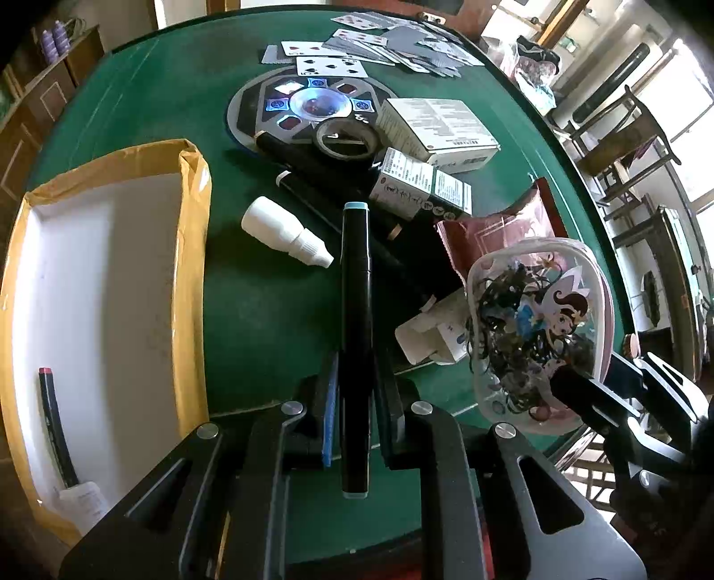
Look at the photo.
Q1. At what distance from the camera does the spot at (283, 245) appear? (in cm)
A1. Looks like 17.0 centimeters.

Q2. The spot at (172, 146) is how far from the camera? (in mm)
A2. 147 millimeters.

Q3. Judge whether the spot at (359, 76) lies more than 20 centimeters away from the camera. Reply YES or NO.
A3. YES

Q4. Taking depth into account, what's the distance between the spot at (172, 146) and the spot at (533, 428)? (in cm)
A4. Close to 29.1 centimeters.

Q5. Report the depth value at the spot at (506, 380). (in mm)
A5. I'd say 118 millimeters.

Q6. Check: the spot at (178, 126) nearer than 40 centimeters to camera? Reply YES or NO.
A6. YES

